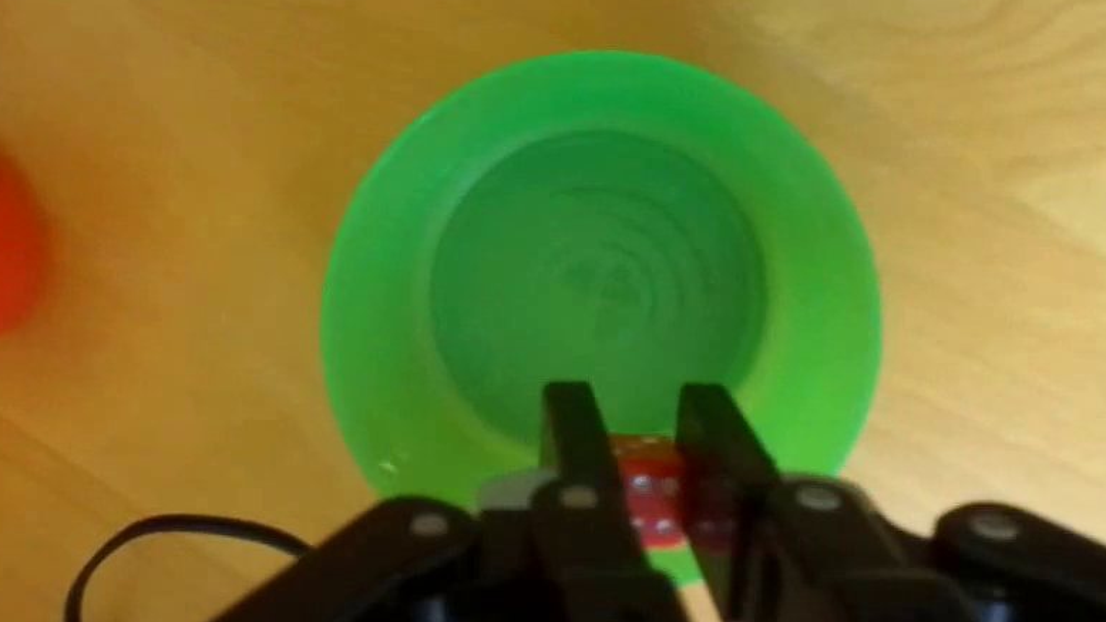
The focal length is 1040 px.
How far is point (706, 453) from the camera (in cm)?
14.9
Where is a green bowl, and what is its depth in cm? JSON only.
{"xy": [602, 235], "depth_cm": 26.2}
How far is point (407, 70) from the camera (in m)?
0.263
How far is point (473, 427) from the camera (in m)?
0.276
